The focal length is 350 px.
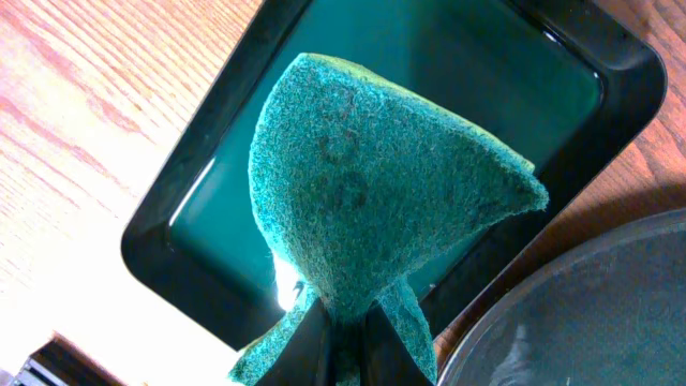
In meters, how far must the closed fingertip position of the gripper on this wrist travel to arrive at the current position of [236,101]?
0.164

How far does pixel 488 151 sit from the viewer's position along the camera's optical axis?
0.078 metres

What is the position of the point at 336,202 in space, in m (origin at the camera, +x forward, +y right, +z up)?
(0.079, -0.002, -0.002)

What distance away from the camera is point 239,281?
0.252 meters

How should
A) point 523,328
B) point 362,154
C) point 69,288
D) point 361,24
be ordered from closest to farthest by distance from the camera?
1. point 362,154
2. point 361,24
3. point 523,328
4. point 69,288

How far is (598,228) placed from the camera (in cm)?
22.1

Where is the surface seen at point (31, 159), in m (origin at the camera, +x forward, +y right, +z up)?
(0.252, -0.230, 0.025)

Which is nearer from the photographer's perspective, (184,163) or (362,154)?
(362,154)

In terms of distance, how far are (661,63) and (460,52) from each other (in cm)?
9.4

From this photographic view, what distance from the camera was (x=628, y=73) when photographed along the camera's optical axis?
17.8cm

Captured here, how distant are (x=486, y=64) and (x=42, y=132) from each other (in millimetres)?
305

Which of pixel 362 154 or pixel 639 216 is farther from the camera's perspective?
pixel 639 216

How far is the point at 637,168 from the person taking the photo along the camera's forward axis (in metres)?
0.211

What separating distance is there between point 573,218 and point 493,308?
77 millimetres

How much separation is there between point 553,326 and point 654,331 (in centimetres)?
6.2

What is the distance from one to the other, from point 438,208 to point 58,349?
0.351 metres

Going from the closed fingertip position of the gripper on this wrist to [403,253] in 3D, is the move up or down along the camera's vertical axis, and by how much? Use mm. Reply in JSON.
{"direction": "up", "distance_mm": 20}

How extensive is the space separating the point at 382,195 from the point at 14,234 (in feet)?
1.073

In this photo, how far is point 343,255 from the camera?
0.080 m

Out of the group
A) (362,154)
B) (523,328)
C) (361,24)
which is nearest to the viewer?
(362,154)

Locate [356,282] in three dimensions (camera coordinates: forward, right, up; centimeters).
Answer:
(8.0, 0.3, -2.0)

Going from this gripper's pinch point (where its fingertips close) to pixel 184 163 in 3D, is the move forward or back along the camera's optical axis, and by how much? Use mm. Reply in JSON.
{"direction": "forward", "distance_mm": 119}

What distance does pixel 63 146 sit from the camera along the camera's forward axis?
248mm

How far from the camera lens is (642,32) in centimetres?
19.6

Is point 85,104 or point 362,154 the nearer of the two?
point 362,154

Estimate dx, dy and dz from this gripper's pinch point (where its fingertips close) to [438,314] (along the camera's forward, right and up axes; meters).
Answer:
(0.121, 0.059, -0.041)

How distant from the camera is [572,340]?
0.234 m
